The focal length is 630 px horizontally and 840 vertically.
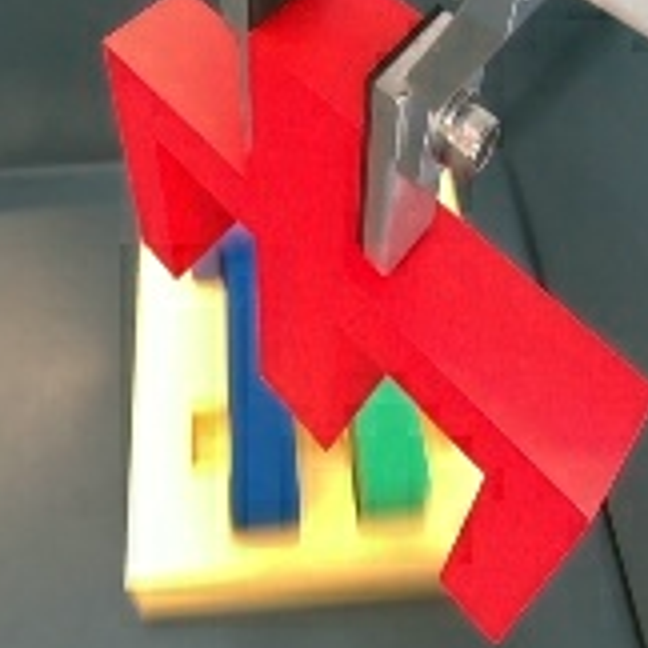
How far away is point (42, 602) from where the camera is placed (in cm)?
38.4

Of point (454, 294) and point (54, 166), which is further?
point (54, 166)

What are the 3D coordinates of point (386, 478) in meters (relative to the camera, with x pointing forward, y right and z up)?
(0.344, 0.034, -0.063)

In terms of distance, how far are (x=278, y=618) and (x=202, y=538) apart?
0.071 meters

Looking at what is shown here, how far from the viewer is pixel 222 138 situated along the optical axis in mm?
161

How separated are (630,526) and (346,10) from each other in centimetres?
36.6

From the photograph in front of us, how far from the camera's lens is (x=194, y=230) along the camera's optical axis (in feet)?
0.718

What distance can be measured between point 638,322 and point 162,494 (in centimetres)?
32.7

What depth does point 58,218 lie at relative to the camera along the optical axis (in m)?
0.510

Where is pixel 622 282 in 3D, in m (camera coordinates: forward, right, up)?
(0.450, 0.212, 0.023)

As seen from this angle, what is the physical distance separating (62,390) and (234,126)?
0.336 metres

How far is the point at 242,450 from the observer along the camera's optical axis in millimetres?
347

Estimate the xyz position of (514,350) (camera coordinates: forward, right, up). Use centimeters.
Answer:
(13.7, 4.1, -0.4)

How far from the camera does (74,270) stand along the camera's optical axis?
49.0cm

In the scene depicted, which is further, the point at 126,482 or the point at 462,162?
the point at 126,482

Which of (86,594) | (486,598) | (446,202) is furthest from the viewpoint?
(446,202)

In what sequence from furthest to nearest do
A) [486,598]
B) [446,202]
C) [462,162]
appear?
[446,202]
[486,598]
[462,162]

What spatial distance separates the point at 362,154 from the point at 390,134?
0.034ft

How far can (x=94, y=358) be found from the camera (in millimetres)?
457

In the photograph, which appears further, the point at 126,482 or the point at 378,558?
the point at 126,482

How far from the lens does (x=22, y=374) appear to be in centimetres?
44.9

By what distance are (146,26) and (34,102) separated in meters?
0.379

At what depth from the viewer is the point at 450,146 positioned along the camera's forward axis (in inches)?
4.38
